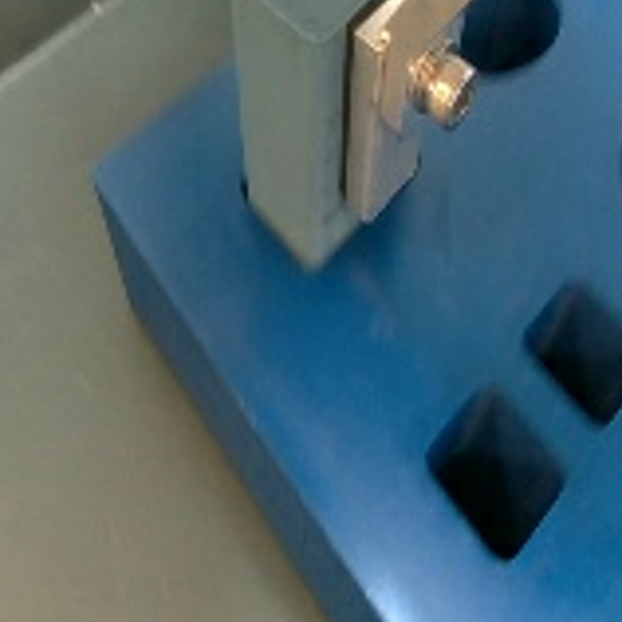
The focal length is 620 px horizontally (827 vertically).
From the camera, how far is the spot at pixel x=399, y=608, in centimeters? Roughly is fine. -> 12 cm
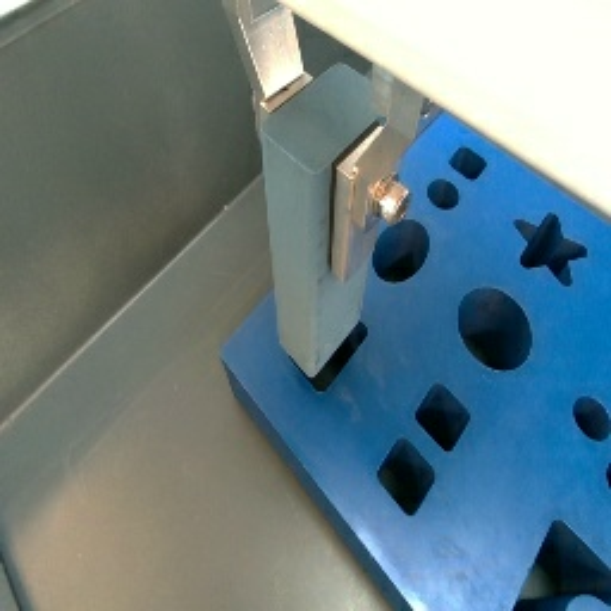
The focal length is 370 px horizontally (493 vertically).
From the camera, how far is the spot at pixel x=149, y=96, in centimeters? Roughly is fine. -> 25 cm
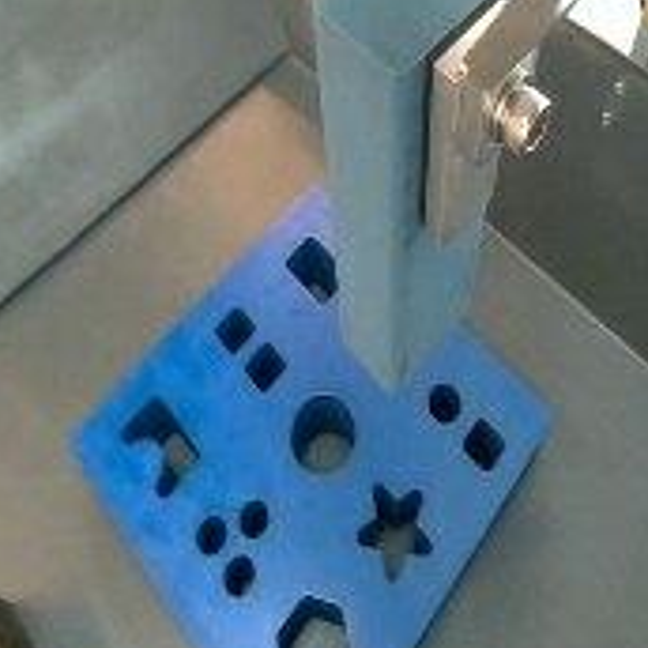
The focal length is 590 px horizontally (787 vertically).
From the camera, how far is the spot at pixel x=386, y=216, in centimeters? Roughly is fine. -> 14 cm
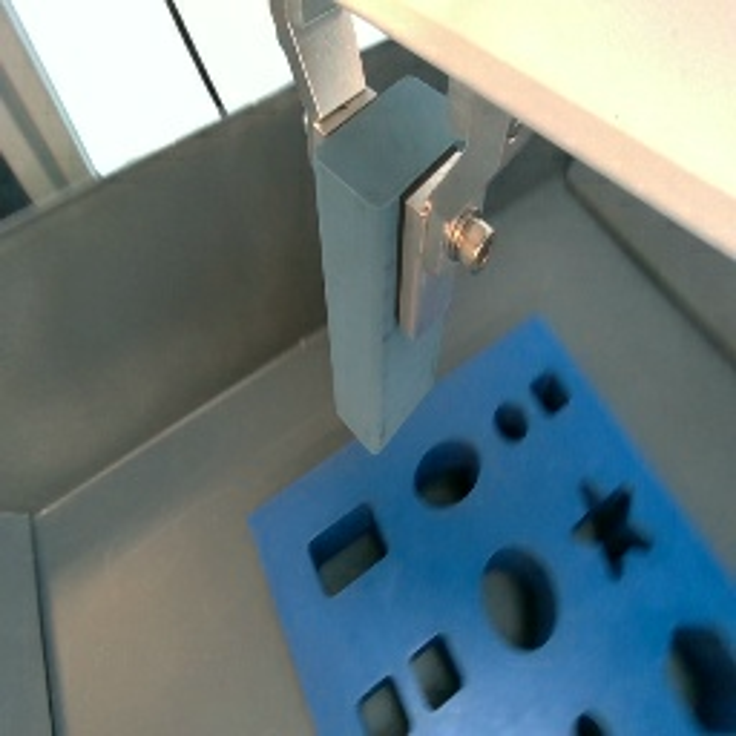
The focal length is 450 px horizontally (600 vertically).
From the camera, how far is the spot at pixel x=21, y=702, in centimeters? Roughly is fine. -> 27 cm
